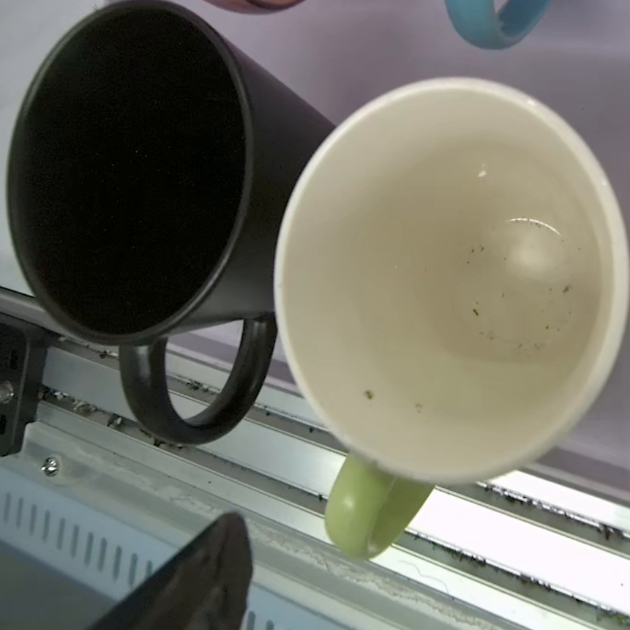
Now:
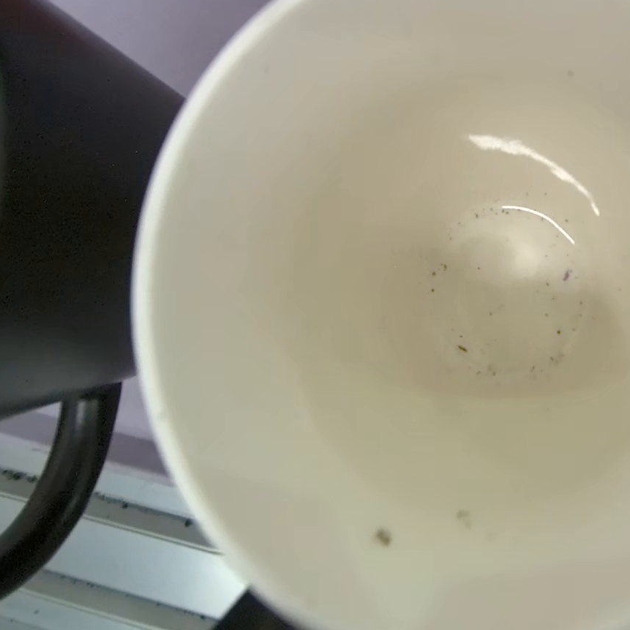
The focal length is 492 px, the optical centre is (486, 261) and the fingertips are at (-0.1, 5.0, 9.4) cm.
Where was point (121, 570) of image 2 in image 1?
[265, 456]
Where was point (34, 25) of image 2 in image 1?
[261, 89]
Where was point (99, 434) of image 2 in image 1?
[266, 345]
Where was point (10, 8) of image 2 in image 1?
[255, 85]
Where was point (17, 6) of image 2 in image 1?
[258, 83]
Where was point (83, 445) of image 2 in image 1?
[258, 351]
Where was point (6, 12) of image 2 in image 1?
[254, 88]
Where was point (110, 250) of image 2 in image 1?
[273, 233]
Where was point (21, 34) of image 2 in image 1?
[258, 98]
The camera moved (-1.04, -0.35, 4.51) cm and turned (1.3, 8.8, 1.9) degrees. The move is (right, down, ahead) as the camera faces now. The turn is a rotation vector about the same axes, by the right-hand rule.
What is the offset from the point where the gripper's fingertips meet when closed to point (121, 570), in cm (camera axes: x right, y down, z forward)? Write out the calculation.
In image 1: (265, 456)
Lens distortion: small
Without the rotation = (265, 456) rotated by (-1.3, -8.8, -1.9) degrees = (171, 496)
Parallax in y = 496 - 570 = -74 px
Pixels from centre = 496 - 261 = 235 px
Depth = (focal length * move down - pixels from centre * move ahead) / parallax = (492 * (-0.35) - 235 * 4.51) / (-74) = (-172.2 - 1059.85) / (-74) = -1232.05 / (-74) = 16.6 cm
Right of the camera ~ -12.3 cm
Down from the camera ~ 9.8 cm
From the fingertips = (right, down, depth) - fingertips = (-12.3, 9.8, 16.6) - (-0.1, 5.0, 9.4) = (-12.2, 4.8, 7.2) cm
Would closing now pinch that exact spot? no
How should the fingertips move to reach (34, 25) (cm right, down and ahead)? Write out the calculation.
In image 1: (261, 89)
Lens distortion: small
Without the rotation = (261, 89) rotated by (-1.3, -8.8, -1.9) degrees = (158, 96)
Parallax in x = 158 - 34 = 124 px
Pixels from centre = 158 - 486 = -328 px
Depth = (focal length * move right - pixels from centre * move ahead) / parallax = (492 * (-1.04) - (-328) * 4.51) / 124 = (-511.68 - (-1479.28)) / 124 = 967.6 / 124 = 7.8 cm
Right of the camera ~ -7.2 cm
Down from the camera ~ -3.5 cm
From the fingertips = (right, down, depth) - fingertips = (-7.2, -3.5, 7.8) - (-0.1, 5.0, 9.4) = (-7.1, -8.5, -1.6) cm
Would closing now pinch that exact spot? no
